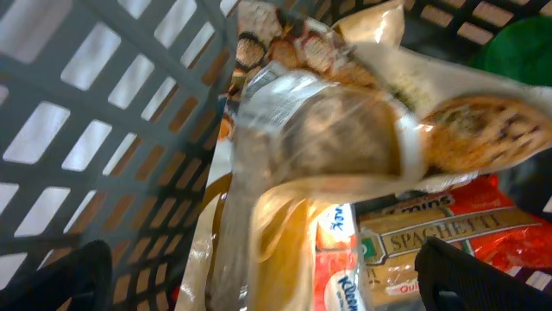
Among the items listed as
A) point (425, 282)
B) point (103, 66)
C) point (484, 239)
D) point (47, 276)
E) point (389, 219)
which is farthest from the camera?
point (389, 219)

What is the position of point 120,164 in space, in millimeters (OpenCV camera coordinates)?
(-90, 5, 161)

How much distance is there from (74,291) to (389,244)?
0.619 ft

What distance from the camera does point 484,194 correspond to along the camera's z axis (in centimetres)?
20.6

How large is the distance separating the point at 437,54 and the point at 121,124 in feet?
0.917

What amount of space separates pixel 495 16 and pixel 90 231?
0.325 m

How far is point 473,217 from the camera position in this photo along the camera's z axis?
19.2 cm

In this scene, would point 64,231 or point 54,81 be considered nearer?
point 54,81

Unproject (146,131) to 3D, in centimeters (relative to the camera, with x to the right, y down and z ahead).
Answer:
(-7.7, -1.4, 16.5)

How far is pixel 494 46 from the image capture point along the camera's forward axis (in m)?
0.185

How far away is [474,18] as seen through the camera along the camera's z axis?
0.748 feet

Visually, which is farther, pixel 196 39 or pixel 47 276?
pixel 196 39

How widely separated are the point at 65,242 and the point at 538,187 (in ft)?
1.108

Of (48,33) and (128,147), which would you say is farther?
(128,147)

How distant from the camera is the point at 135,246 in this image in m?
0.214

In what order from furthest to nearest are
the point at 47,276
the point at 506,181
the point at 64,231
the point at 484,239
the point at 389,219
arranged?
the point at 506,181
the point at 389,219
the point at 484,239
the point at 64,231
the point at 47,276

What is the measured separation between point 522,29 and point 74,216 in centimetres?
29.4

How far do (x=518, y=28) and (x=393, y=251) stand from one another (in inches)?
6.68

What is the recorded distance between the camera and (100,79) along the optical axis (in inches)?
4.87

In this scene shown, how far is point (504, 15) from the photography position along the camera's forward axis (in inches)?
8.25

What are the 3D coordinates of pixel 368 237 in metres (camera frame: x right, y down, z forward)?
(0.069, 0.060, 0.208)

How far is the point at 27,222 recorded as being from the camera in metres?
0.130

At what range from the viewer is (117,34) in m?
0.119
